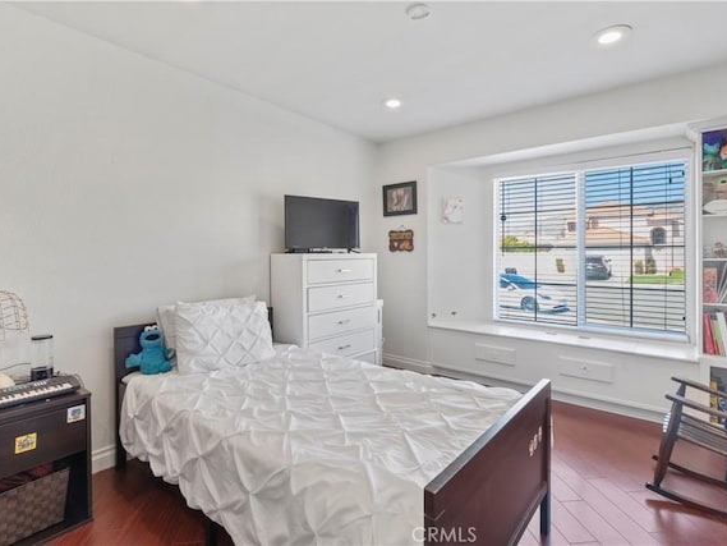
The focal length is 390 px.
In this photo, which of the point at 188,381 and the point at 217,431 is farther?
the point at 188,381

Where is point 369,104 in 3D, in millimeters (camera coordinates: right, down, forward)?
(56, -1451, 3344)

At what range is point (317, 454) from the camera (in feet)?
4.43

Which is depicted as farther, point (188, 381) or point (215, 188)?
point (215, 188)

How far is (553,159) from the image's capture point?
3.82 metres

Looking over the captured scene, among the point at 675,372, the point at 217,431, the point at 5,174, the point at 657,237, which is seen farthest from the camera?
the point at 657,237

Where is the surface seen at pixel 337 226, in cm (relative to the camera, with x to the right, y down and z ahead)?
(-24, -43, 361)

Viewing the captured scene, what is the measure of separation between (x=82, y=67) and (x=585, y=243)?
4.15m

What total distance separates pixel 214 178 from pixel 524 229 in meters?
3.09

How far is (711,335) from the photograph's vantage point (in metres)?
2.72

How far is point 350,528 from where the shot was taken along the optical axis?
3.70 ft

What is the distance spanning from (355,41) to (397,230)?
2.21 meters

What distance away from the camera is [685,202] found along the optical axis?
10.7 ft

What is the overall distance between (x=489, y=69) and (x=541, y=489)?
2.59 metres

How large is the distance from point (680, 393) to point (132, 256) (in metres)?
3.48

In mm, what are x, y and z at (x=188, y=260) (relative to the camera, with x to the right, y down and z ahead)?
(-1244, -91, 2764)

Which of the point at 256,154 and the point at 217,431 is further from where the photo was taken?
the point at 256,154

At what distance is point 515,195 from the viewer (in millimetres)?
4174

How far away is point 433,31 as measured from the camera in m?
2.26

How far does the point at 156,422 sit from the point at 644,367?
11.0ft

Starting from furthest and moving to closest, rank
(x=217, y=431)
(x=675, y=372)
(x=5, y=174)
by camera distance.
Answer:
(x=675, y=372) > (x=5, y=174) > (x=217, y=431)

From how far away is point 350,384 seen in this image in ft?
6.80

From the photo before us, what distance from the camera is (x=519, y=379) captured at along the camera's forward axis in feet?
11.8
